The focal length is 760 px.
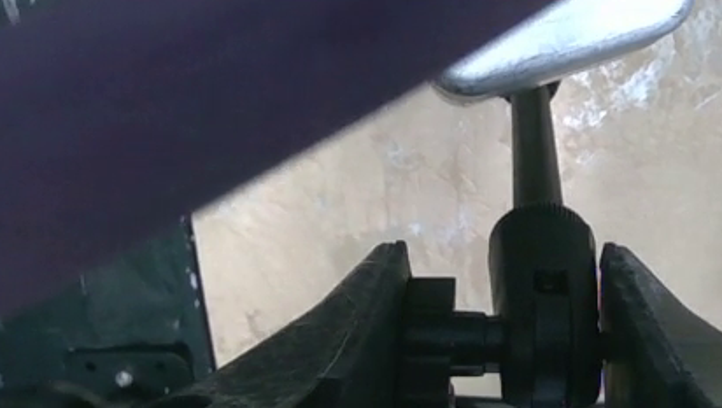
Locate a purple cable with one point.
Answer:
(283, 35)

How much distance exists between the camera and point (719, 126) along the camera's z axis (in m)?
0.377

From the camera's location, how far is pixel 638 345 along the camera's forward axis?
3.99 inches

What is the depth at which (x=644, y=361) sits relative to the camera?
9.7cm

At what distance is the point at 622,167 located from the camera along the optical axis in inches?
15.59

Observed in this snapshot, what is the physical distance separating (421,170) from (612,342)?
0.960 ft

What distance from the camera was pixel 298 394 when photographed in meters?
0.086

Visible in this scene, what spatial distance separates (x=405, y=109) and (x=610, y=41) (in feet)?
0.971

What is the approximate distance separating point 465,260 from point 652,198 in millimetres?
112

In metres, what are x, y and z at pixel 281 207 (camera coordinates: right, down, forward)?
(-0.041, 0.001, 0.437)

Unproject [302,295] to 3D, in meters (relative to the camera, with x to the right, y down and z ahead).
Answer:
(-0.032, 0.053, 0.463)

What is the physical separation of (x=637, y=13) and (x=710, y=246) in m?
0.354

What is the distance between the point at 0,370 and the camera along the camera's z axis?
0.505m

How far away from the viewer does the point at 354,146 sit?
413 millimetres

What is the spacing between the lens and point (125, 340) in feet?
1.597
